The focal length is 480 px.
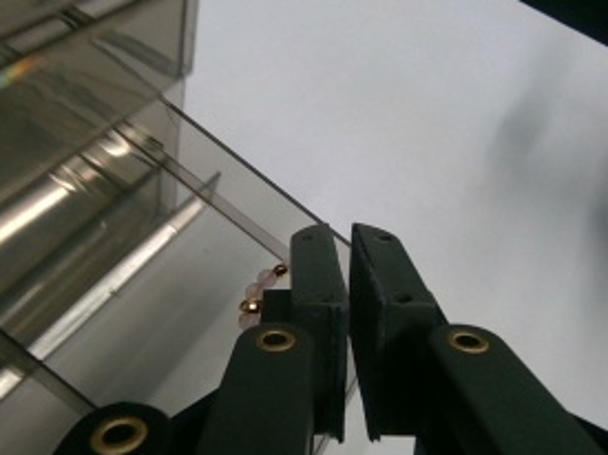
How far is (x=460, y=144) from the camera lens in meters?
0.283

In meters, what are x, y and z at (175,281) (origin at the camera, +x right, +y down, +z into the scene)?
(-0.049, 0.021, 0.182)

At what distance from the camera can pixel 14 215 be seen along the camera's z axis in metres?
0.110

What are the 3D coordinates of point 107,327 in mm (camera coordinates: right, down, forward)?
(-68, 35, 165)

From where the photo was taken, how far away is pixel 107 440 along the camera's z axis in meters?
0.055

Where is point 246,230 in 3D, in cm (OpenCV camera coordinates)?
(-2.5, 0.1, 20.5)

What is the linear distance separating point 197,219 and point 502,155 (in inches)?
7.45

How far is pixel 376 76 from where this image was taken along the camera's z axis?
30.1 centimetres

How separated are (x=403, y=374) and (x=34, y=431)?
0.398ft

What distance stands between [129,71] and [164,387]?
10.0 cm

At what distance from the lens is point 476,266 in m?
0.230

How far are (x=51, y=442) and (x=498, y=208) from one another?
22.8 centimetres

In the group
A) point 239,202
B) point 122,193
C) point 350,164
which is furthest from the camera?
point 350,164

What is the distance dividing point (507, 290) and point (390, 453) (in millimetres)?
102

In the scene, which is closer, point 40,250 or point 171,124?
point 40,250

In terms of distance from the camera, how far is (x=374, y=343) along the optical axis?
0.079m

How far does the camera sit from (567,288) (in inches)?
9.35

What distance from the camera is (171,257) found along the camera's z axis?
7.40 inches

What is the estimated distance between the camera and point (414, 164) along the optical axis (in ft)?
0.855

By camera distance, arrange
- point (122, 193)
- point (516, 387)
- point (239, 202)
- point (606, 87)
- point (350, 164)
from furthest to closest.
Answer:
point (606, 87) → point (350, 164) → point (239, 202) → point (122, 193) → point (516, 387)

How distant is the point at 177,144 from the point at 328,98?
0.421 feet

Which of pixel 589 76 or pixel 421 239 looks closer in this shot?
pixel 421 239

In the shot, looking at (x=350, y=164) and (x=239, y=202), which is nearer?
(x=239, y=202)
